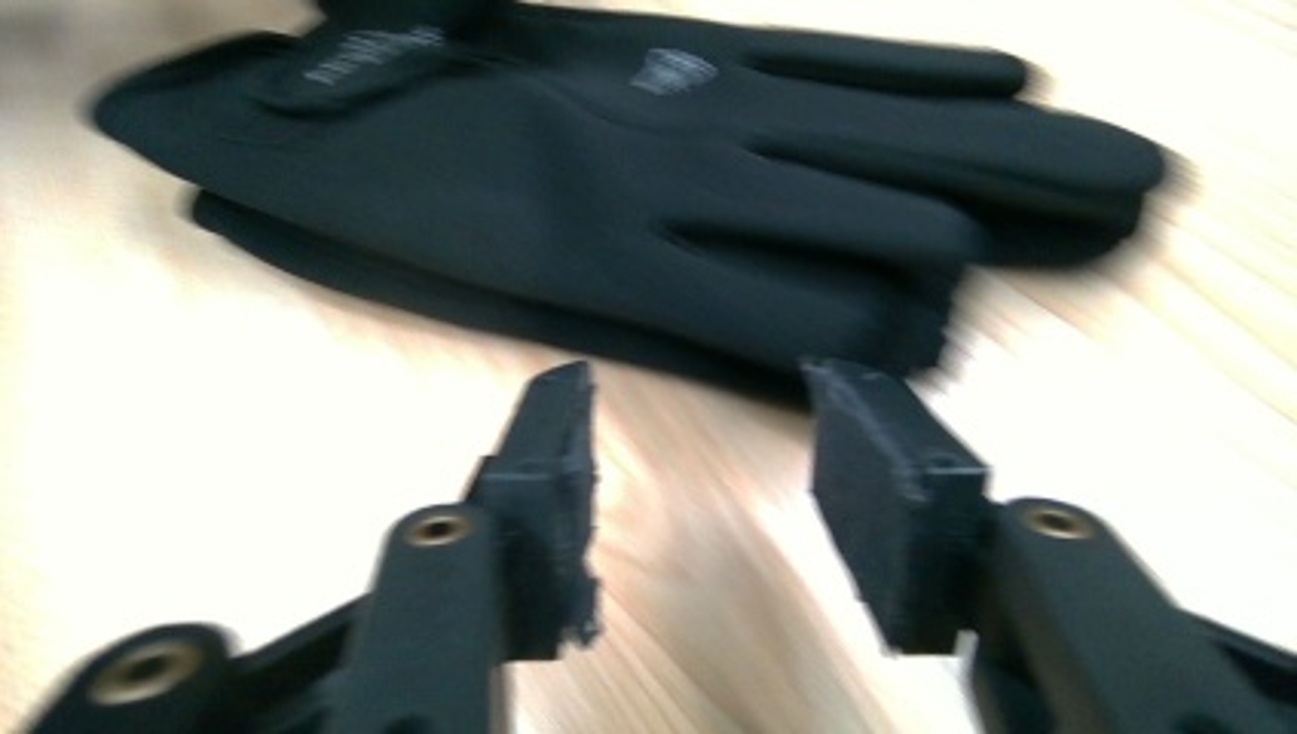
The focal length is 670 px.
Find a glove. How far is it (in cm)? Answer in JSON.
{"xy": [686, 178], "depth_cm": 14.7}
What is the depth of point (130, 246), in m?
0.174
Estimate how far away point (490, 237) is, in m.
0.146
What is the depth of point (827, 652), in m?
0.114
